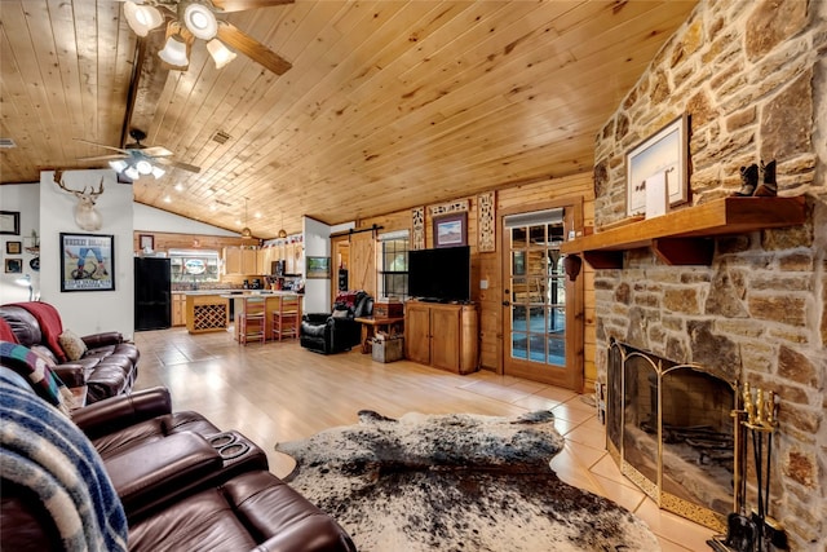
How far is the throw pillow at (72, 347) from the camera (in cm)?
327.7
